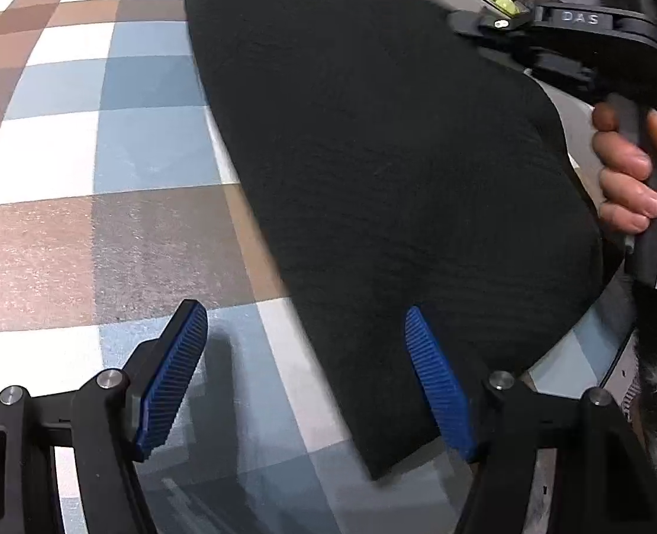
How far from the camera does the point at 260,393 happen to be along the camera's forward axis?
132 millimetres

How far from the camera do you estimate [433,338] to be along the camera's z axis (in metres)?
0.099

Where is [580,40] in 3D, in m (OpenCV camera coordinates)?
(0.146, -0.118, 0.139)

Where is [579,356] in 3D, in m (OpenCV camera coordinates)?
(0.174, 0.069, 0.206)

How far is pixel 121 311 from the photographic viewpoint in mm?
127

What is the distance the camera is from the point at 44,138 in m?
0.146

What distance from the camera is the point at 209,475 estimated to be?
109 mm

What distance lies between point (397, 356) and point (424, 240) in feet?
0.185

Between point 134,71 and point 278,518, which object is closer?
point 278,518

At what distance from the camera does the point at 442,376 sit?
0.291 feet

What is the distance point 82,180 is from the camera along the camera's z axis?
145 millimetres

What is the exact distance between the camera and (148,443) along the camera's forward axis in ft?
0.224

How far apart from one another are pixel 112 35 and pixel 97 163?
0.152 metres

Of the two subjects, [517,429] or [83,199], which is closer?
[517,429]

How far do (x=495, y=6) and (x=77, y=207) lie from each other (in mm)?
1092

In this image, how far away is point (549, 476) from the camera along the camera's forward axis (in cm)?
15.2

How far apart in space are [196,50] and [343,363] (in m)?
0.225

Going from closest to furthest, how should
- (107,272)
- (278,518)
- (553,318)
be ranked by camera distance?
(278,518), (107,272), (553,318)

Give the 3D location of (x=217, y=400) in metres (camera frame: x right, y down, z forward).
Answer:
(-0.040, 0.050, 0.125)

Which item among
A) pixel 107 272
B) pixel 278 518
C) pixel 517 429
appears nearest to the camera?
pixel 517 429

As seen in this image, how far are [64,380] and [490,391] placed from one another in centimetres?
13.6

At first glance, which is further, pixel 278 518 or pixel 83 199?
pixel 83 199

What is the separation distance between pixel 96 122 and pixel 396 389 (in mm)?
204
